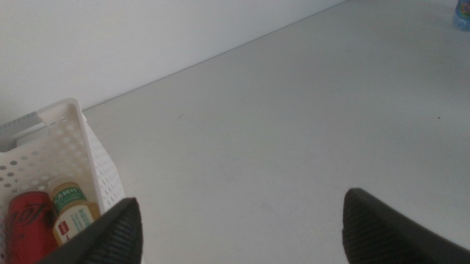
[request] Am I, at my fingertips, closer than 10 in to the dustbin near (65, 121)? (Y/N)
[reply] N.
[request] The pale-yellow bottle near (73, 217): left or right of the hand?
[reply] Left.
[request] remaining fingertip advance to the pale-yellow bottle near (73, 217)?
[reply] 24.3 cm.
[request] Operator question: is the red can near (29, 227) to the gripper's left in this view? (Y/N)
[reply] Y.
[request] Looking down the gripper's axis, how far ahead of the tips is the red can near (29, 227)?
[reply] 24.5 cm.
